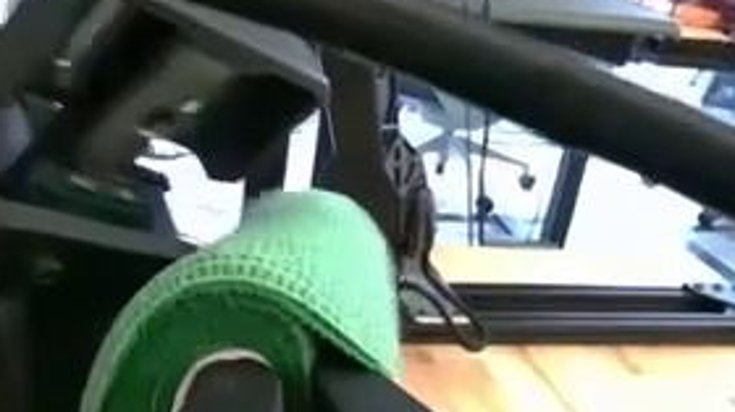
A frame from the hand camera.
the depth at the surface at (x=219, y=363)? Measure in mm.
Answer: Estimated at 96 millimetres.
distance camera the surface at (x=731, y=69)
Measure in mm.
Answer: Around 2261 millimetres.
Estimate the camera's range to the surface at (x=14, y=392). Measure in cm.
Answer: Close to 12.6 centimetres.
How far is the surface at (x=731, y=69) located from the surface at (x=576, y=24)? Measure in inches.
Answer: roughly 53.6 inches
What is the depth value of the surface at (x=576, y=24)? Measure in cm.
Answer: The depth is 106.0 centimetres.
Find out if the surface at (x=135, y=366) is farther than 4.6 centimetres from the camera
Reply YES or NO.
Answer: YES
